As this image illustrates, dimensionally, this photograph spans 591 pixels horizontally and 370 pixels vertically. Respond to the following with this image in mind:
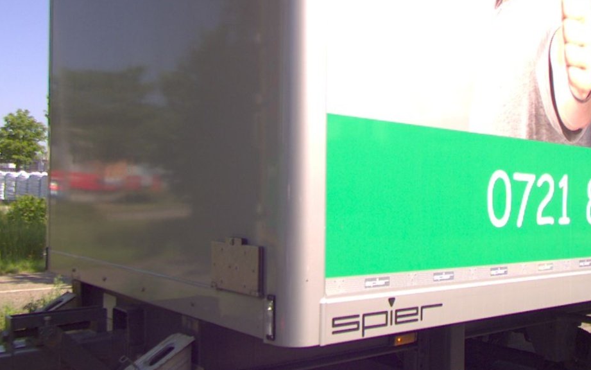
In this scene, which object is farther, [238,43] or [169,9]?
[169,9]

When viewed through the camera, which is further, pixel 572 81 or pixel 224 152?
pixel 572 81

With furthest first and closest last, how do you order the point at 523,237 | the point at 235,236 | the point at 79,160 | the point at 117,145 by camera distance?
the point at 79,160 → the point at 117,145 → the point at 523,237 → the point at 235,236

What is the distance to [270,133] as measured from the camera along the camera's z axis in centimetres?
206

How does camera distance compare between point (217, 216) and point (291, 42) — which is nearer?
point (291, 42)

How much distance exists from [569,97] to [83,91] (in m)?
2.51

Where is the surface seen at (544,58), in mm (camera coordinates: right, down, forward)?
(1036, -505, 2611)

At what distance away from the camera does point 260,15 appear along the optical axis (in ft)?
6.94

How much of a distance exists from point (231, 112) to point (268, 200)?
40 cm

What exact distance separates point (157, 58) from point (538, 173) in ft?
5.48

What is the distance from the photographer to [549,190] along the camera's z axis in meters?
2.61

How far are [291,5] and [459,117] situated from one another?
2.26ft

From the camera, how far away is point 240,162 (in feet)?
7.25

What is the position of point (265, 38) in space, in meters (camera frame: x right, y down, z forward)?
(-0.09, -0.46, 2.10)

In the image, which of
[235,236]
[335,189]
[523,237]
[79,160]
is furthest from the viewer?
[79,160]

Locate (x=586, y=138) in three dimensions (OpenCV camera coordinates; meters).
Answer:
(1.30, -0.20, 2.78)

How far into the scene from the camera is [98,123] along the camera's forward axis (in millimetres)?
3398

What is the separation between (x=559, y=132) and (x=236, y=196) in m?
1.42

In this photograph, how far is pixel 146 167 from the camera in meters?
2.83

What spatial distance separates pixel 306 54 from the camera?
1.94 m

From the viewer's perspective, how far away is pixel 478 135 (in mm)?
2331

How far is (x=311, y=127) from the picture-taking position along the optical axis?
1967mm

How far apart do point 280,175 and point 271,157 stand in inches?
2.9
